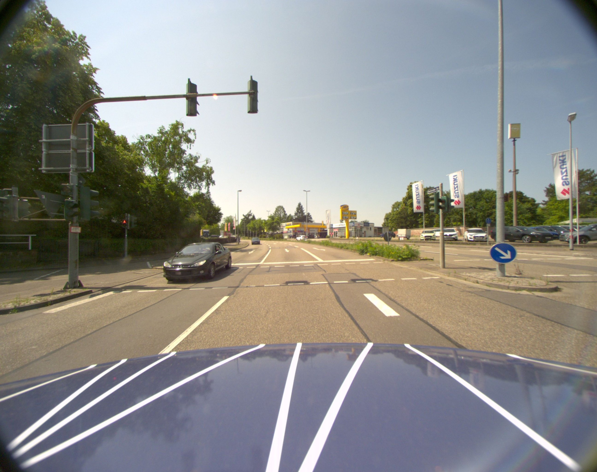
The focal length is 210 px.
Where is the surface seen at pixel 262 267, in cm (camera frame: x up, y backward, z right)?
(-155, -1108, -196)

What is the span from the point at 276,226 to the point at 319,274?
2306 inches

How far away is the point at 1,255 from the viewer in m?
11.6

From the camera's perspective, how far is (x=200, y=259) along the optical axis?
308 inches

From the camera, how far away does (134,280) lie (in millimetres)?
8504

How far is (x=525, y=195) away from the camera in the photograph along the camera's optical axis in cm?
7082

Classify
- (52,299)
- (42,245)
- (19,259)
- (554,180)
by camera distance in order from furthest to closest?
(554,180), (42,245), (19,259), (52,299)

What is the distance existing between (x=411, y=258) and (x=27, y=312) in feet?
46.4

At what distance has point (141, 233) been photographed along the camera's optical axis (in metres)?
17.9

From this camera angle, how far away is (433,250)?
17963 mm

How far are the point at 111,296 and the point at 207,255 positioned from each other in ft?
9.97

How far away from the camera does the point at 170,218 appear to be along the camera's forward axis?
20.0 meters

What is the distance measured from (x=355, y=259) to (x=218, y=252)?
829 cm

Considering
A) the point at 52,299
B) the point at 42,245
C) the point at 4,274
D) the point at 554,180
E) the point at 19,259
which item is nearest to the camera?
the point at 52,299

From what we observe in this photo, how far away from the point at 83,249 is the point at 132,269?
7201 millimetres

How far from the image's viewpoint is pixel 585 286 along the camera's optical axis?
5859 mm

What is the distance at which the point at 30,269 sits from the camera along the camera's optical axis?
38.9 ft

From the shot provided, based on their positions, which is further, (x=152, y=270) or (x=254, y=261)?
(x=254, y=261)

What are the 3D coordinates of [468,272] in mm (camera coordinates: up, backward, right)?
(-1312, -8153, 6580)

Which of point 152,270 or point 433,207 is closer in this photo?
point 433,207

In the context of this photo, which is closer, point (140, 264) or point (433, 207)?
point (433, 207)

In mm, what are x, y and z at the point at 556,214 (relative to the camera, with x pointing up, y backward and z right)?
(5265, -47233, 57931)

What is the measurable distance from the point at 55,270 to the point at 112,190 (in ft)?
26.3
